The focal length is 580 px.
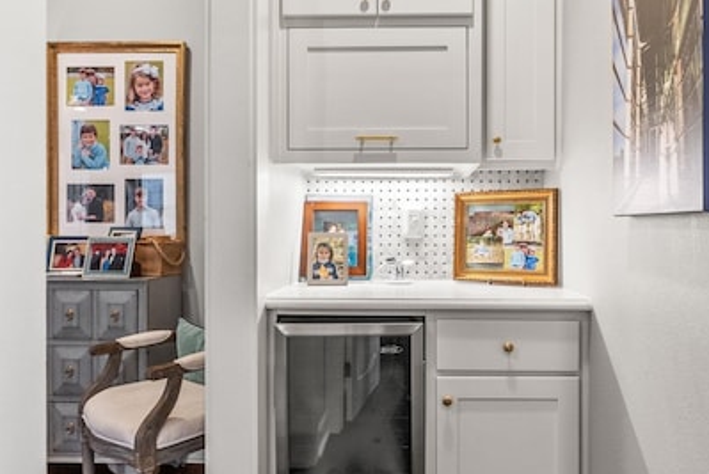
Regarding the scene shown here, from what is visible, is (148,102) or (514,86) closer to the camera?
(514,86)

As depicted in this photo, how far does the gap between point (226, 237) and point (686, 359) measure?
4.07 feet

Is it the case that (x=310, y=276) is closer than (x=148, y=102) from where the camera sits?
Yes

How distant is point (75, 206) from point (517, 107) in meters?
2.21

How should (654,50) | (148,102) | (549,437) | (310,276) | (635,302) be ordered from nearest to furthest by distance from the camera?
(654,50), (635,302), (549,437), (310,276), (148,102)

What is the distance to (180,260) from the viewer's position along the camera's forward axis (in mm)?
2941

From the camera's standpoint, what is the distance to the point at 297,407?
187 cm

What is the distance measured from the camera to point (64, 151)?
9.96ft

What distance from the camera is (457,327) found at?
182 cm

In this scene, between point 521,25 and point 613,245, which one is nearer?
point 613,245

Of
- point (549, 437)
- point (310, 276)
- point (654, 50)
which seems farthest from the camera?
point (310, 276)

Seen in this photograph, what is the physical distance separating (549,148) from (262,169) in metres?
1.03

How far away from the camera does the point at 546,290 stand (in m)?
2.02

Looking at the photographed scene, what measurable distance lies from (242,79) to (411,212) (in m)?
0.93

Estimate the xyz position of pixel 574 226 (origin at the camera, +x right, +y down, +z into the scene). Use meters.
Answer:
(0.76, -0.04, 1.95)

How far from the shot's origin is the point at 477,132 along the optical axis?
6.57 ft

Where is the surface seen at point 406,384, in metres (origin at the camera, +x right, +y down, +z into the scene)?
(0.17, 0.47, 1.84)

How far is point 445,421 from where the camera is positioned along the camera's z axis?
5.97 ft

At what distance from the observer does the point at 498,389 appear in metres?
1.80

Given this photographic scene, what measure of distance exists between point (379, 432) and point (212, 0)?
141 cm

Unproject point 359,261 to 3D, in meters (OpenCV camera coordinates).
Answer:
(0.03, 0.10, 2.39)

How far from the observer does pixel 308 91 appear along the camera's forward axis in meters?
2.05

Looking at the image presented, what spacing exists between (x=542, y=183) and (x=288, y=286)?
3.61 ft
